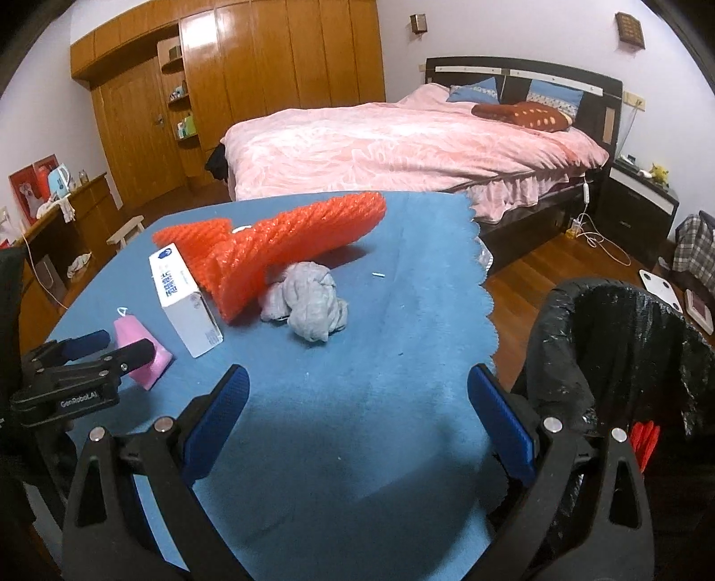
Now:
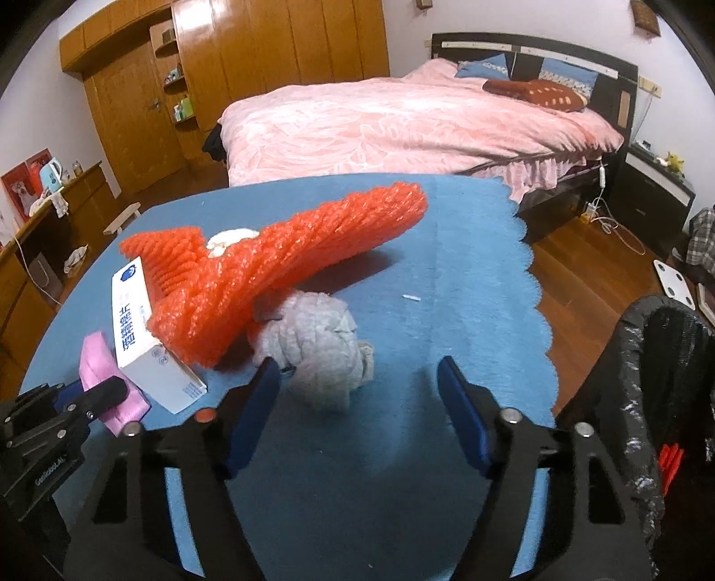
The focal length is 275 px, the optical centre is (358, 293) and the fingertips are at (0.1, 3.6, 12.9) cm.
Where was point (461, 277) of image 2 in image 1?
[418, 261]
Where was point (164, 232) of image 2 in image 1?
[199, 223]
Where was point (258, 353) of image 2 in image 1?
[266, 306]
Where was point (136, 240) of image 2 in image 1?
[169, 231]
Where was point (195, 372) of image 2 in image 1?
[216, 323]
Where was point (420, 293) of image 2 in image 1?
[385, 272]
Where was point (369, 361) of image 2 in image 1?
[343, 310]
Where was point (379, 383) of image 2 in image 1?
[351, 330]
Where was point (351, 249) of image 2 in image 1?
[333, 236]
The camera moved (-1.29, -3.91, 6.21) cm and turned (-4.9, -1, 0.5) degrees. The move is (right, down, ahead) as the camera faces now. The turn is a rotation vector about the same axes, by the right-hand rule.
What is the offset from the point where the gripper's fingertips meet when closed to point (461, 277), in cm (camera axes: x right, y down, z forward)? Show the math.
Match in image 1: (418, 261)
Lens distortion: small
Without the rotation = (418, 261) rotated by (4.9, 1, -0.5) degrees = (424, 236)
Disparity in y = 236 - 277 = -41 px
Pixels from centre = 236 - 293 = -57 px
Depth = (focal length × move down - pixels from centre × move ahead) / disparity = (275 × (-3.91) - (-57) × 6.21) / (-41) = (-1075.25 - (-353.97)) / (-41) = -721.28 / (-41) = 17.6 cm
Right of the camera ≈ 7.0 cm
Down from the camera ≈ -1.1 cm
From the fingertips = (right, down, depth) - fingertips = (7.0, -1.1, 17.6) - (0.1, 3.6, 12.9) = (6.9, -4.7, 4.7) cm
Would the fingertips close on that exact spot? no
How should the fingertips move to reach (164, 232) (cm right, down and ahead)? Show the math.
Match in image 1: (199, 223)
Lens distortion: too large to triangulate
Depth ≈ 14.1 cm
Right of the camera ≈ -12.5 cm
Down from the camera ≈ -3.9 cm
From the fingertips = (right, down, depth) - fingertips = (-12.5, -3.9, 14.1) - (0.1, 3.6, 12.9) = (-12.6, -7.5, 1.2) cm
Would the fingertips close on that exact spot? no
